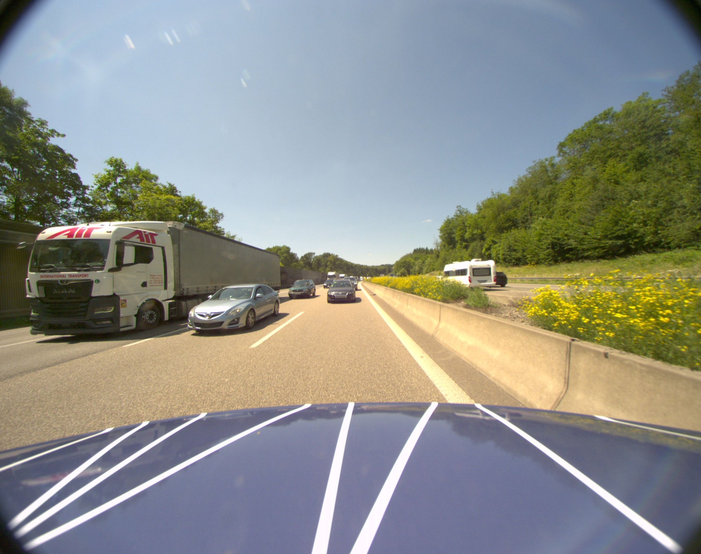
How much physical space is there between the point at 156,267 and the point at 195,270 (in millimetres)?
2046

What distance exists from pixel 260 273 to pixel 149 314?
9.94m

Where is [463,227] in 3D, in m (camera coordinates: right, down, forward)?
(31.08, -14.52, 68.19)

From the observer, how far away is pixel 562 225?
3453 cm

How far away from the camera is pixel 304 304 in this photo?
16056 mm

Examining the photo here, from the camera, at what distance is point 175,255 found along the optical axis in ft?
32.1

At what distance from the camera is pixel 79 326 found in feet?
23.1

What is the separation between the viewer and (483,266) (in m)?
17.8

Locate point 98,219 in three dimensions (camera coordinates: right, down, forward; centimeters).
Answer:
(-2181, -518, 2116)

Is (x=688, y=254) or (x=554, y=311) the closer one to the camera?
(x=554, y=311)

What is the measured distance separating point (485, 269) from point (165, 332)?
734 inches

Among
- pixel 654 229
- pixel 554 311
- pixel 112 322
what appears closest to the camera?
pixel 554 311

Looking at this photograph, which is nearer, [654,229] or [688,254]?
[688,254]

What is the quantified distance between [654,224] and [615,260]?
13.7 ft

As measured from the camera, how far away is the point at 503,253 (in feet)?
151

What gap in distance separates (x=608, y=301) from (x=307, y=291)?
1801cm

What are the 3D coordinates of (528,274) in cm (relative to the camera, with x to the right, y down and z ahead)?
(2593, -76, 3614)

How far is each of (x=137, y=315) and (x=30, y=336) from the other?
478 cm

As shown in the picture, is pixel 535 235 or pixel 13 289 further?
pixel 535 235

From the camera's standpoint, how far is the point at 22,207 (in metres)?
19.2

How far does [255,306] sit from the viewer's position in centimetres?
841

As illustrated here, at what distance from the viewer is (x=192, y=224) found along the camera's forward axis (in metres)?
29.2

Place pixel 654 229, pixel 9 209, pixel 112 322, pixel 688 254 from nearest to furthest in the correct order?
pixel 112 322 → pixel 9 209 → pixel 688 254 → pixel 654 229
